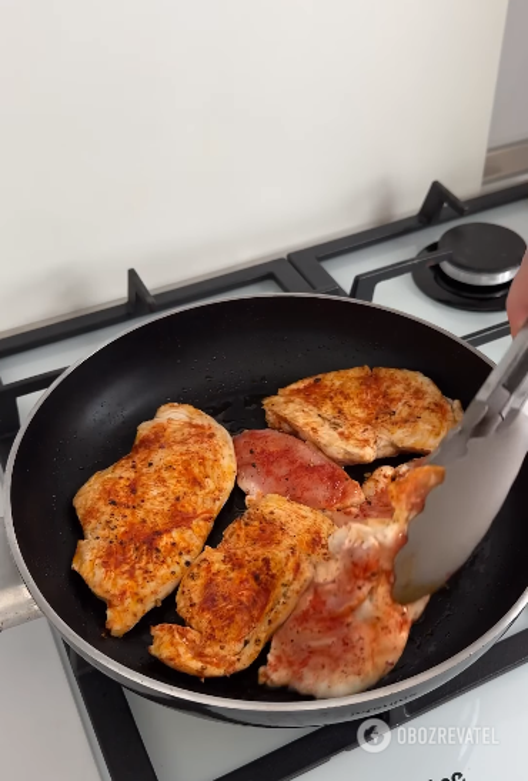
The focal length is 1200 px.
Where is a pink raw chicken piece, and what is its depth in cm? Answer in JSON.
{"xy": [293, 471], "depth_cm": 68.3}
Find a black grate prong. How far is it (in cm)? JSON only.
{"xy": [438, 204], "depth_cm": 82.0}
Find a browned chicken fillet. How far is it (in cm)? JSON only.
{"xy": [153, 513], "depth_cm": 65.4}
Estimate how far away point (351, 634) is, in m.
0.57
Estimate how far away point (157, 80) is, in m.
0.71
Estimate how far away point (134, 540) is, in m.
0.64
